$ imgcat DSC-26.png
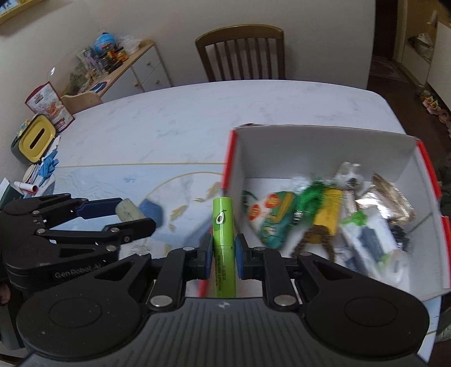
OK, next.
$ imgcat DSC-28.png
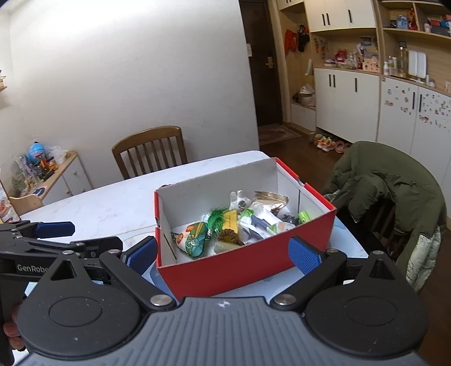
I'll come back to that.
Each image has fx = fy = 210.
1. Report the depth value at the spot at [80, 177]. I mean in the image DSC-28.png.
115.7 cm
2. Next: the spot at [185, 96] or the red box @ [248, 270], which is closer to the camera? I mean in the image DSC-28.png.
the red box @ [248, 270]
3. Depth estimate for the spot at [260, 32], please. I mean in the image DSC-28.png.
241.4 cm
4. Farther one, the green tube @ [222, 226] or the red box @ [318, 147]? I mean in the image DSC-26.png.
the red box
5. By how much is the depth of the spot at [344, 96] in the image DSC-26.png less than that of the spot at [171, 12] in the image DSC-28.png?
50.7 cm
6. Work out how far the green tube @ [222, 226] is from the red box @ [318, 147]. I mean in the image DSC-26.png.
19.5 cm
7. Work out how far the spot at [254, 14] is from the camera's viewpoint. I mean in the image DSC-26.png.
80.3 cm
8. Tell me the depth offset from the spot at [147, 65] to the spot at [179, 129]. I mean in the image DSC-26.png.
-51.4 cm
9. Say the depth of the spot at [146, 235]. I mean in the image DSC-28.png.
46.7 cm
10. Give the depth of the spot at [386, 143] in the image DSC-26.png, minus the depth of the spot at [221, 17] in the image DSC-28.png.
-79.7 cm
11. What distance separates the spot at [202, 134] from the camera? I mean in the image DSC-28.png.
139.3 cm
